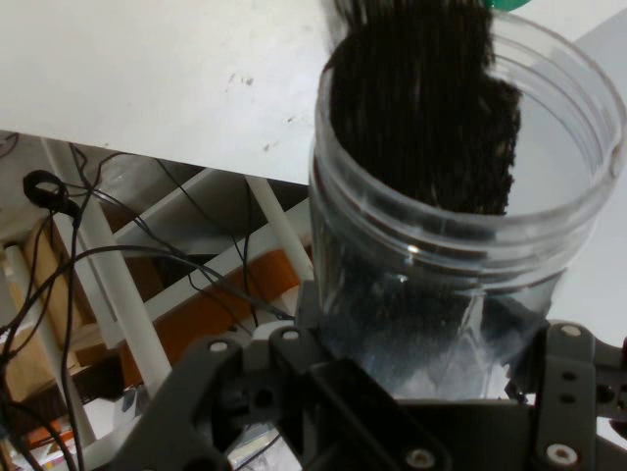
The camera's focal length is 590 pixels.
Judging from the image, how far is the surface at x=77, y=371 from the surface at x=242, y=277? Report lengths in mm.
852 mm
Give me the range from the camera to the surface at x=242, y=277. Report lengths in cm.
125.7 cm
